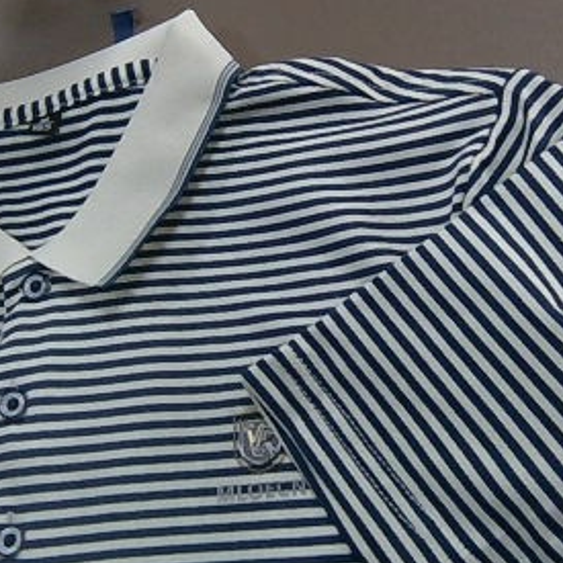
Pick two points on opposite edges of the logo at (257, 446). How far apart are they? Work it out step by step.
True size ~ 2.1 cm
Edge pixels: (247, 415), (265, 469)
Size in the image = sqrt((265 - 247)**2 + (469 - 415)**2) = 57 px
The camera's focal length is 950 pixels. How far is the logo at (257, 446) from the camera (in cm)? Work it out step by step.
Depth = focal length * true size / size in the image = 950 * 2.1 / 57 = 35.0 cm
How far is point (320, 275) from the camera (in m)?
0.350
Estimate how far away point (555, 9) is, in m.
0.364
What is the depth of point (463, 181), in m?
0.337
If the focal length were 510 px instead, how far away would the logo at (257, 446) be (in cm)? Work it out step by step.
Depth = focal length * true size / size in the image = 510 * 2.1 / 57 = 18.8 cm
